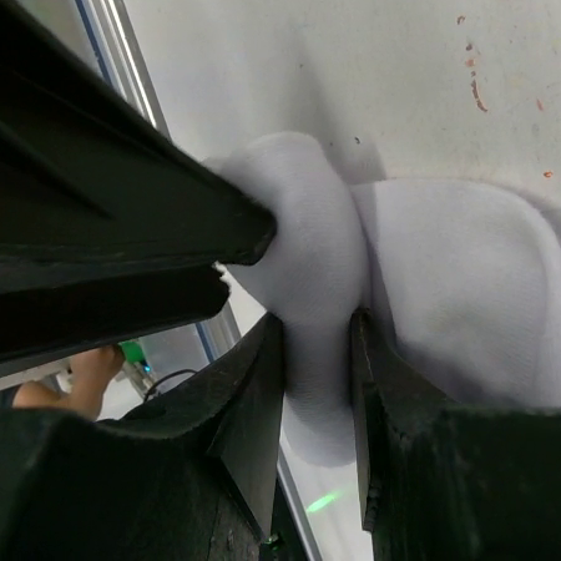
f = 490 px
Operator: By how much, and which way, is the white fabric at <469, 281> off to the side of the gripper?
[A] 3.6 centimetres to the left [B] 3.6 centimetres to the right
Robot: [B]
